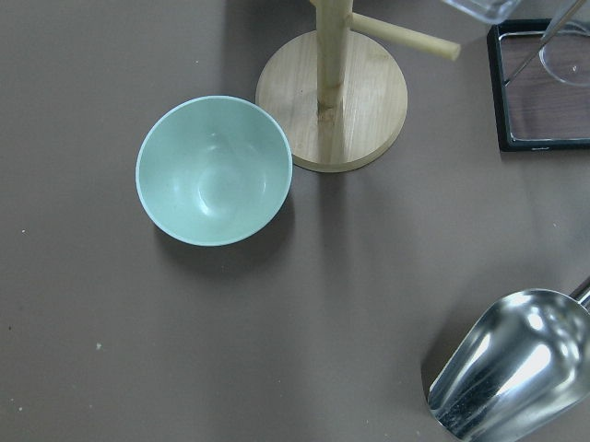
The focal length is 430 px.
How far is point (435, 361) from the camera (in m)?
0.380
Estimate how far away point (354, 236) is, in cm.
40.5
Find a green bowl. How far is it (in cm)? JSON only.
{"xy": [214, 169], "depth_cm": 41.4}
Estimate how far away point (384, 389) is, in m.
0.376
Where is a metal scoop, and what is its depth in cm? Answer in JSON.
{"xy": [517, 372], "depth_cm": 35.2}
